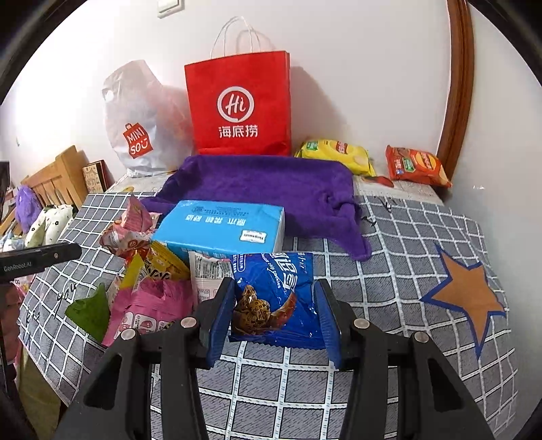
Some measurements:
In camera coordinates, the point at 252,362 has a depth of 164 millimeters.
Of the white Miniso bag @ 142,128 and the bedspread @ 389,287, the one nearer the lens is the bedspread.
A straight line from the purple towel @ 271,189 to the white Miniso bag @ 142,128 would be 357 millimeters long.
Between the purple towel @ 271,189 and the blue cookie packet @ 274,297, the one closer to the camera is the blue cookie packet.
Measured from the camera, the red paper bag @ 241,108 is 392 millimeters away.
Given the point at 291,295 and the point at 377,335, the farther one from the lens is the point at 291,295.
